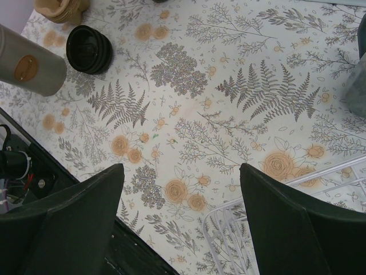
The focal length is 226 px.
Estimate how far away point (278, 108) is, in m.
0.349
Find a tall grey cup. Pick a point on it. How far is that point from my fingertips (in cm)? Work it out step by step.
Where the fingertips would meet: at (181, 168), depth ≈ 14.9 cm
Tall grey cup: at (29, 69), depth ≈ 45.1 cm
Ahead = object depth − fingertip depth = 45.1 − 14.9 = 30.2 cm
Right of the fingertips ≈ -31.1 cm
Down from the fingertips ≈ -16.3 cm
Total distance = √(ahead² + right² + down²) = √(30.2² + (-31.1)² + (-16.3)²) = 46.3 cm
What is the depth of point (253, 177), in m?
0.122
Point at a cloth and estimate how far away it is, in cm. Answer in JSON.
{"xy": [180, 166], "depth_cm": 39.5}
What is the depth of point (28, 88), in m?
0.492
